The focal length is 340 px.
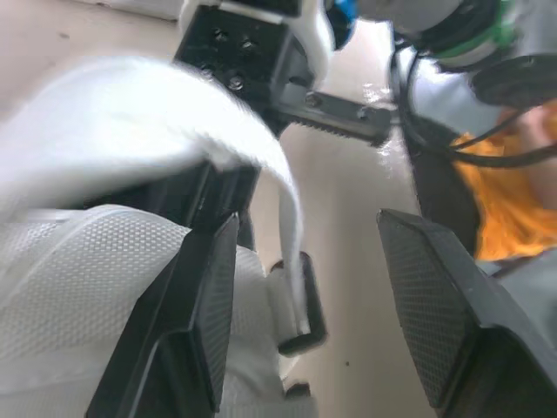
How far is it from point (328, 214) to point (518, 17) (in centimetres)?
15.5

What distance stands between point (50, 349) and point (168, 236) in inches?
1.46

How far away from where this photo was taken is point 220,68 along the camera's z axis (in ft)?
0.40

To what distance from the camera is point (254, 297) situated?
97 millimetres

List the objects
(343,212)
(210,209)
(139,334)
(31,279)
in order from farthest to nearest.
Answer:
(343,212), (210,209), (31,279), (139,334)

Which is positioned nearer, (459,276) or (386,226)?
(459,276)

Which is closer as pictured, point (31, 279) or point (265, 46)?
point (31, 279)

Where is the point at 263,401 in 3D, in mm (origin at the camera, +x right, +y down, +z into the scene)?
(-4, 46, 80)

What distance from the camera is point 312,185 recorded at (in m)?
0.21

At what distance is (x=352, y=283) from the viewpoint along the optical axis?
0.18 m

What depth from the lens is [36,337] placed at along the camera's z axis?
7.7 centimetres

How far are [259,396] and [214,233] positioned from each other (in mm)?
40

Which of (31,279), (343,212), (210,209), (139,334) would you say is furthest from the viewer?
(343,212)

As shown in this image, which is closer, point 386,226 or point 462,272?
point 462,272

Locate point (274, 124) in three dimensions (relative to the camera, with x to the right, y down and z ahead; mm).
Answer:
(-2, -31, 129)

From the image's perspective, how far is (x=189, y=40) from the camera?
0.13 m

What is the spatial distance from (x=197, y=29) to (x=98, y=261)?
91 mm

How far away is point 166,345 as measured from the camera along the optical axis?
0.191 feet

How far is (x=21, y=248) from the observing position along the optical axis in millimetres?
86

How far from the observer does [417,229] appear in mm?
78

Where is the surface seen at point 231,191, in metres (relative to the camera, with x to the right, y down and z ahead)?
(-0.017, -0.006, 0.119)

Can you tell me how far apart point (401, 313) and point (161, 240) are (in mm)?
66
